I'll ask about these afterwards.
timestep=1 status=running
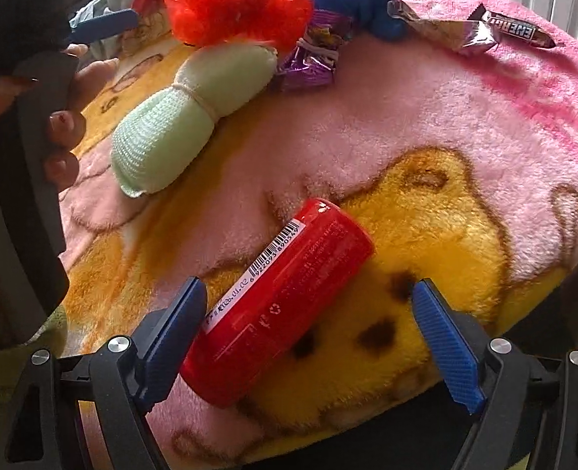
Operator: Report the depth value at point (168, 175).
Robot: Roughly 167 millimetres
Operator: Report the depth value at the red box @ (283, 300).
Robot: Roughly 109 millimetres
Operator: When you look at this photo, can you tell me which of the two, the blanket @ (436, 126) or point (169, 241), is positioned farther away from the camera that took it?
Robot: Point (169, 241)
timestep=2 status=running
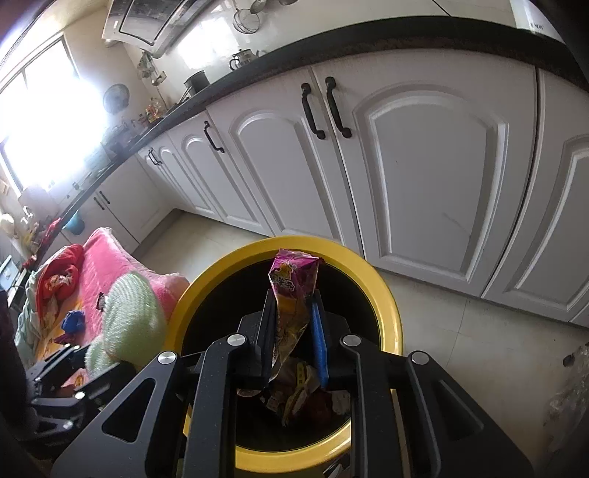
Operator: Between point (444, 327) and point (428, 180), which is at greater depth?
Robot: Point (444, 327)
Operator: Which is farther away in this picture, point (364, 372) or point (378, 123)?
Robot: Point (378, 123)
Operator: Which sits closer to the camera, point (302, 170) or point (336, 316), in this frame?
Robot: Point (336, 316)
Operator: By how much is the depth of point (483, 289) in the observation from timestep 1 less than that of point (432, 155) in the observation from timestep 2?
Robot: 219 millimetres
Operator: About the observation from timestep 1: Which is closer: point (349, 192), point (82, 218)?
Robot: Point (349, 192)
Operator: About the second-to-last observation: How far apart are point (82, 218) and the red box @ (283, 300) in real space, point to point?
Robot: Roughly 206 millimetres
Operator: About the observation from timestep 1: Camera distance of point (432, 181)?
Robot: Roughly 132 millimetres
